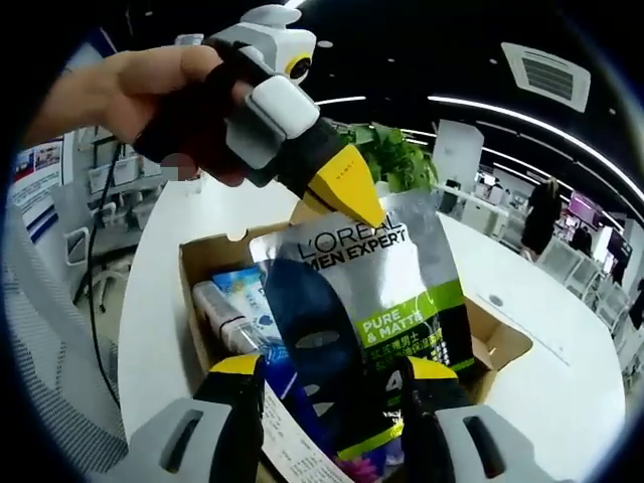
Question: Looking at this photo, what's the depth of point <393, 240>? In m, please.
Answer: 0.117 meters

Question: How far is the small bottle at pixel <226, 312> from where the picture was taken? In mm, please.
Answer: 169 millimeters

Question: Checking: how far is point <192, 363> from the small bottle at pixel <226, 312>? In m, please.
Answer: 0.080 meters

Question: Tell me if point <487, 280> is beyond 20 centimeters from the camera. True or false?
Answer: True

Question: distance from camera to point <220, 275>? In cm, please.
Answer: 24.2 centimeters

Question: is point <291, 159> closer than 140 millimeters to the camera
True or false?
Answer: True

